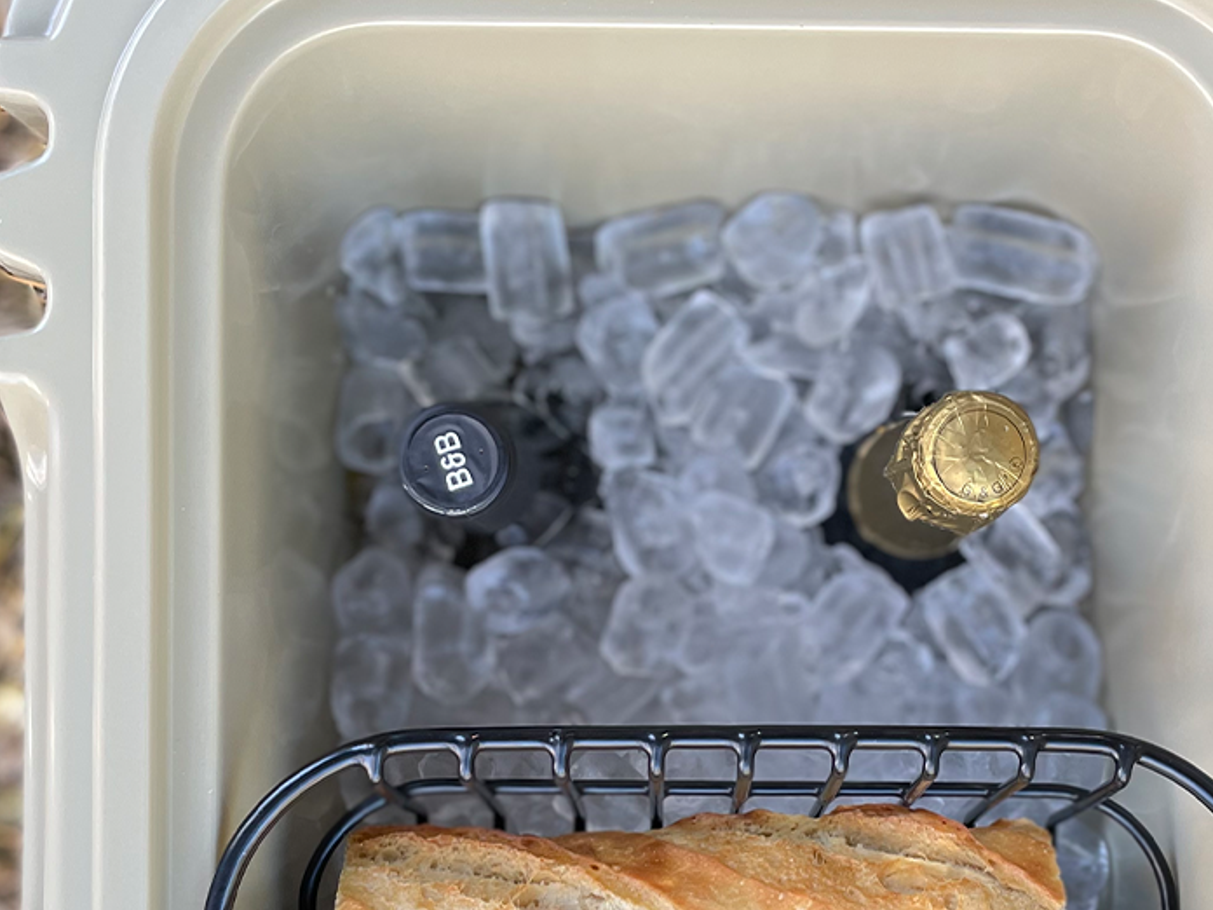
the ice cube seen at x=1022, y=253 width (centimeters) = 2.8
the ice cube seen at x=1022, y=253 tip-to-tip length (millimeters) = 47
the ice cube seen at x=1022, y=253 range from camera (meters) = 0.655
